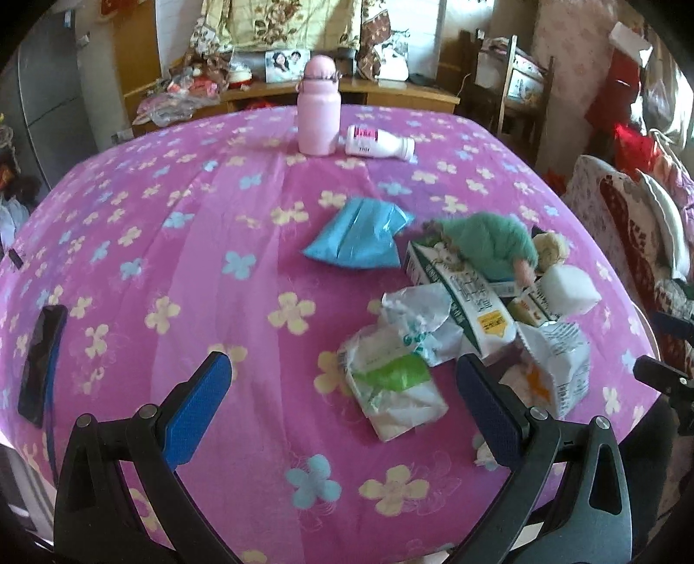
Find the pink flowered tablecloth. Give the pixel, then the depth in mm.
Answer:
[174,269], 243 mm

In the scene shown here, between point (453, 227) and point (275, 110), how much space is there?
62.8 cm

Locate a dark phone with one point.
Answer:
(41, 365)

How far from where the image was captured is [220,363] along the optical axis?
10.2 centimetres

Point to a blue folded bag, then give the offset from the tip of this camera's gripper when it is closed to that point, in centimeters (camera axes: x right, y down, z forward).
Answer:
(356, 234), offset (1.2, -8.0, 11.6)

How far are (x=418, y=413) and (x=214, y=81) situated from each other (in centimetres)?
154.9

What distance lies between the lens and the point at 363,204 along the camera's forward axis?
0.907 feet

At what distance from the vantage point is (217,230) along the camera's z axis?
0.282 m

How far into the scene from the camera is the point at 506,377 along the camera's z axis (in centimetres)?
16.9

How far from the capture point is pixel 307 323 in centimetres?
21.4

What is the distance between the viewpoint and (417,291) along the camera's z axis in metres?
0.193

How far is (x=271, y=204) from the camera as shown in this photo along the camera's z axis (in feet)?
1.028

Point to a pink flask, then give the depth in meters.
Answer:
(319,109), 0.337 meters

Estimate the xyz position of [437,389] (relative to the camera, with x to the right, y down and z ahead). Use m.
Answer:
(0.065, 0.074, 0.167)

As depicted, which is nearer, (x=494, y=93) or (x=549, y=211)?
(x=549, y=211)

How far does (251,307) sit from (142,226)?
9.26 inches

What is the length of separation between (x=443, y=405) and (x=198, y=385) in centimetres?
15.2

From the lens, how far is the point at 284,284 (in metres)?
0.238

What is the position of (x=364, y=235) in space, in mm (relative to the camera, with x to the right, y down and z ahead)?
(19, -44, 242)

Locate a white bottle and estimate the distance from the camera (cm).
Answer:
(380, 143), 37.4 cm

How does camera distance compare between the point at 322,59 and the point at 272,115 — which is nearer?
the point at 322,59

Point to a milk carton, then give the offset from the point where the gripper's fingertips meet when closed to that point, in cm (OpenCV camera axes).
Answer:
(460, 291), offset (8.9, -2.9, 6.0)

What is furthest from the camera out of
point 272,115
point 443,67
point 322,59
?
point 443,67
